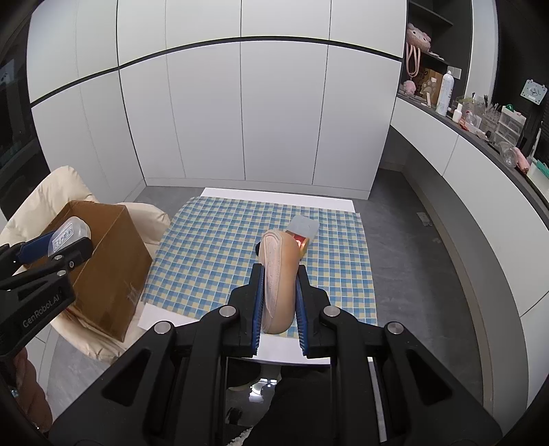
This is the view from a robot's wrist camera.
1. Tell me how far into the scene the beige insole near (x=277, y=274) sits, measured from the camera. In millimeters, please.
100
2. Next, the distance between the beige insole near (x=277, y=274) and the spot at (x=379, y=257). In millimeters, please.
1161
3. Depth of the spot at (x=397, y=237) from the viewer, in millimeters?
1197
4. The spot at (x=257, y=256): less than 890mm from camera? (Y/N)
Y
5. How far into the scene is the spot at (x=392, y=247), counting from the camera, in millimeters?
1134
